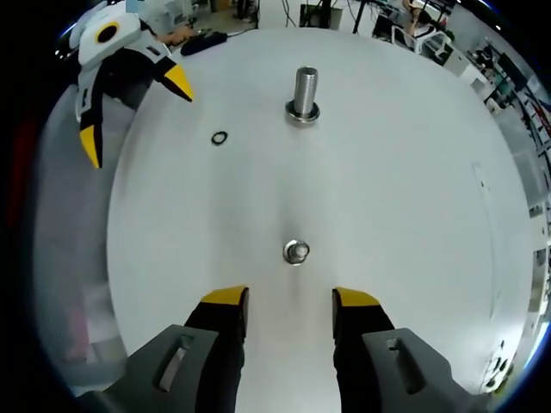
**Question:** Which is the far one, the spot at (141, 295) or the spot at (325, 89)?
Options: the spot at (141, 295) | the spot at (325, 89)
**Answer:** the spot at (325, 89)

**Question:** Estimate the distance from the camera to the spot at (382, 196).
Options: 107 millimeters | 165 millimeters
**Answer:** 165 millimeters

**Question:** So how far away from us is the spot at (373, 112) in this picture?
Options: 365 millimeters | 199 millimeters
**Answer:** 199 millimeters

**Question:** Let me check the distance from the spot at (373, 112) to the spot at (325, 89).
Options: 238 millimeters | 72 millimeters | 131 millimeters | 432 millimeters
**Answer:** 72 millimeters

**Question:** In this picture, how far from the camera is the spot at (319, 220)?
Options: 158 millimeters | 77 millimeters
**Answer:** 158 millimeters

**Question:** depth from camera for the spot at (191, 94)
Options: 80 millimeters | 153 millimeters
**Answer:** 153 millimeters

